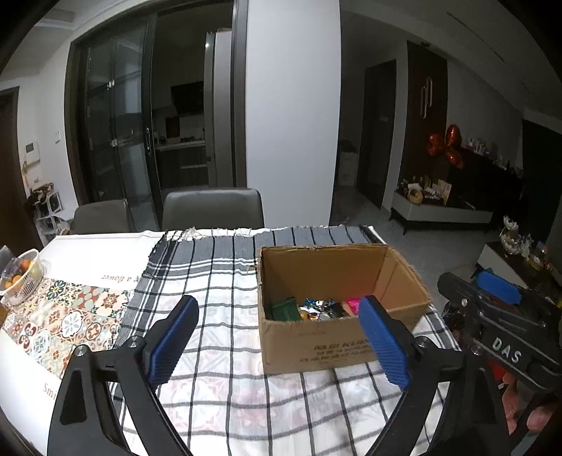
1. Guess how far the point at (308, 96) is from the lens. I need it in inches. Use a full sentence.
Along the camera's viewing axis, the point at (308, 96) is 43.4 inches out.
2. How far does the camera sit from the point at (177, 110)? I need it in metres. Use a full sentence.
Measured from the camera, the point at (177, 110) is 2.815 metres away.
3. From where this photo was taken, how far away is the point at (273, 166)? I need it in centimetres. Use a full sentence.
The estimated depth of the point at (273, 166) from the camera is 133.2 centimetres.
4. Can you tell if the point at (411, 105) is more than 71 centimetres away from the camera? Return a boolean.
True
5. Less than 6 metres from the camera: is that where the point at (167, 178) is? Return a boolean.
True
